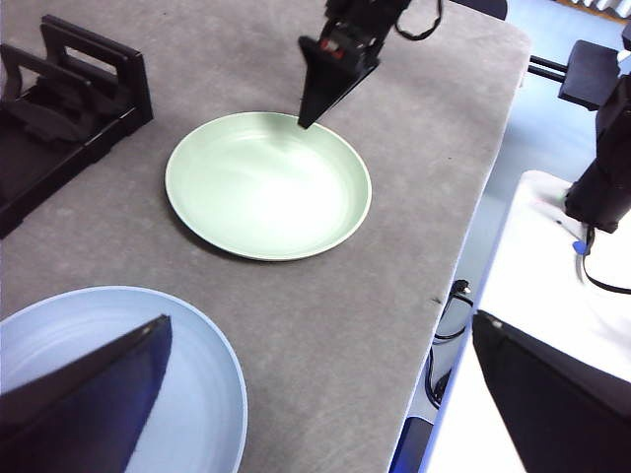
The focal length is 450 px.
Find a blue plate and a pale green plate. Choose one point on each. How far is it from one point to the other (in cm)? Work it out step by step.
Blue plate: pixel (202, 394), depth ≈ 32.2 cm
Pale green plate: pixel (266, 187), depth ≈ 46.0 cm
Offset in the image plane ≈ 16.7 cm
Depth offset = 46.0 - 32.2 = 13.8 cm
Distance = sqrt(offset in the image plane^2 + depth offset^2) = sqrt(16.7^2 + 13.8^2) = 21.7 cm
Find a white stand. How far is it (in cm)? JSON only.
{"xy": [552, 296], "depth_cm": 43.4}
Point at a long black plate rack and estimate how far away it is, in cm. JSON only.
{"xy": [59, 94], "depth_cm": 46.3}
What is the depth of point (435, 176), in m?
0.513
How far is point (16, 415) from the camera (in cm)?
7.7
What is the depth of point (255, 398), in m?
0.332
